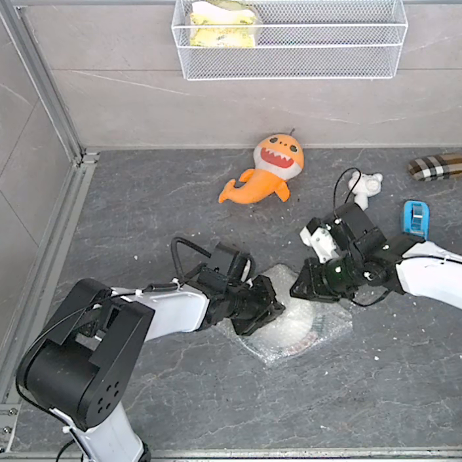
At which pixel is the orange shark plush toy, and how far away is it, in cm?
(278, 158), 109.5 cm
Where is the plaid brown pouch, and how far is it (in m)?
(434, 166), 1.144 m
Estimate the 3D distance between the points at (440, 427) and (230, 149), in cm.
77.3
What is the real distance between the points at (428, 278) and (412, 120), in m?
0.67
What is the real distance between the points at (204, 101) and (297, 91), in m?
0.23
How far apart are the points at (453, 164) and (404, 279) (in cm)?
59.0
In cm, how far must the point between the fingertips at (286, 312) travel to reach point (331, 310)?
8.6
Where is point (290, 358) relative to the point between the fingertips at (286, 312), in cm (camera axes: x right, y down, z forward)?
0.6, 6.9, -6.0
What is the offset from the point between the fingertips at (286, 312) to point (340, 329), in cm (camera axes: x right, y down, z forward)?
10.1, 2.7, -2.6
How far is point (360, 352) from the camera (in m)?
0.90
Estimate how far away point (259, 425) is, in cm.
81.7
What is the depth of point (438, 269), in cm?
60.0
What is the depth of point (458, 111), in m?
1.18
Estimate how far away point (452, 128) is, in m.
1.23
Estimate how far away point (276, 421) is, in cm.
81.8
